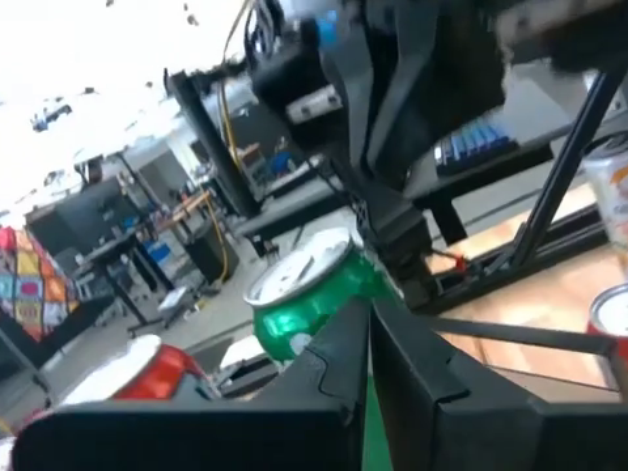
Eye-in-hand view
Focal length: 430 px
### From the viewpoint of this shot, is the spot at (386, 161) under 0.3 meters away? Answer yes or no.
yes

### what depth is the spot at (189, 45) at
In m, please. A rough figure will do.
4.56 meters

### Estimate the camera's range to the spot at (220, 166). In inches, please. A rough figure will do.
42 inches

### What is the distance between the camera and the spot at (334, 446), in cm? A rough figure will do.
4 centimeters

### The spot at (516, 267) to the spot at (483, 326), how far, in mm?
350 millimeters

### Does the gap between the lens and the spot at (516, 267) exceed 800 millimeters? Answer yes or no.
no

